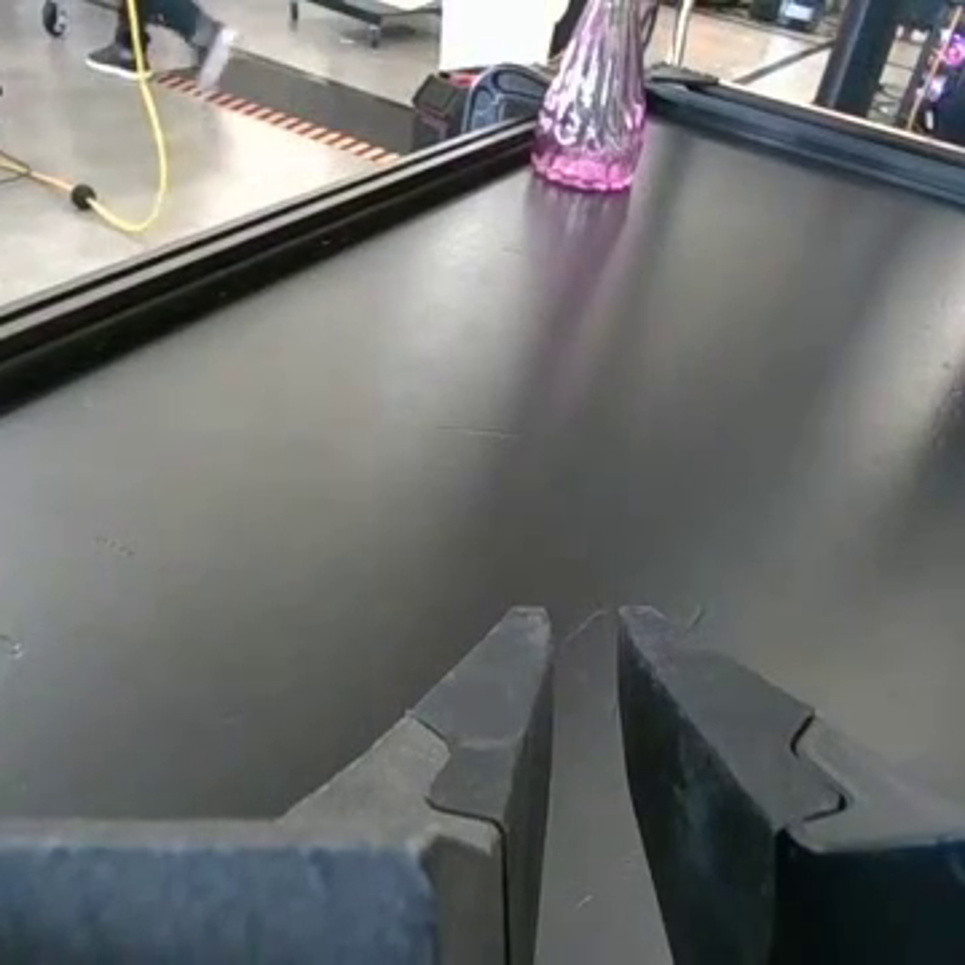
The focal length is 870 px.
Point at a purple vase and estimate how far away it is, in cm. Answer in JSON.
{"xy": [588, 148], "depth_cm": 52.3}
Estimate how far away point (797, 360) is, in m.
0.40
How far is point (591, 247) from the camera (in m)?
0.47
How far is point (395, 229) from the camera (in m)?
0.46
